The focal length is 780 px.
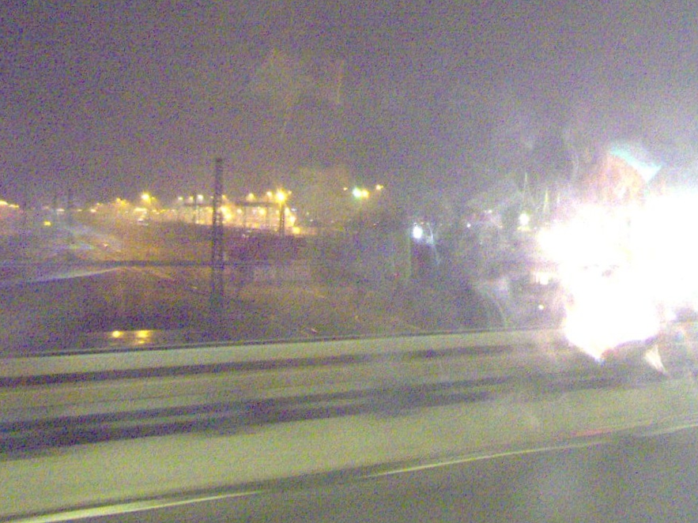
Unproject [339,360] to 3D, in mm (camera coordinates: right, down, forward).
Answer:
(-56, 719, 5942)

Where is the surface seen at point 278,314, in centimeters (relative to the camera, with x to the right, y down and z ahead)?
(-76, 56, 887)

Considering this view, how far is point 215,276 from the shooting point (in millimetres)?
8500

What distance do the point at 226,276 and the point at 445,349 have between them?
10.3ft

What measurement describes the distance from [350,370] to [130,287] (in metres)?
3.16

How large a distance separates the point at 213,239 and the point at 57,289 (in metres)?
56.1

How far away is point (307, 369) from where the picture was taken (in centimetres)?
575

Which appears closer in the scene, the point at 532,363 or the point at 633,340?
the point at 532,363

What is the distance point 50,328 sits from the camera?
7924 millimetres

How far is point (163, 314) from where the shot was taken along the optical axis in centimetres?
826

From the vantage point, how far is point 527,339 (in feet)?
22.0

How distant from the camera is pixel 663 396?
276 inches

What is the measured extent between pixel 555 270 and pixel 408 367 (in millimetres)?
5079

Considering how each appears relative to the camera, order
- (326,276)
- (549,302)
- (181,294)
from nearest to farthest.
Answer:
(181,294) → (326,276) → (549,302)

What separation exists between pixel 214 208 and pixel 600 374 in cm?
5732

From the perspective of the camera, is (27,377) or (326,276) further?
(326,276)

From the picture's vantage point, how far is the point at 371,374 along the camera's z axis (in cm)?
601

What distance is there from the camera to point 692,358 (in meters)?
8.62

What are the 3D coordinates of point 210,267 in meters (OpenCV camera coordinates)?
(-1.44, 0.06, 8.55)

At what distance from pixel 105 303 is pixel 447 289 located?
156 inches

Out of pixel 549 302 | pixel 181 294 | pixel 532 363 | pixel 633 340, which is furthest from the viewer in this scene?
pixel 549 302

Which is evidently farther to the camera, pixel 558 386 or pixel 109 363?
pixel 558 386

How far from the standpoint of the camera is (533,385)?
7.36 m
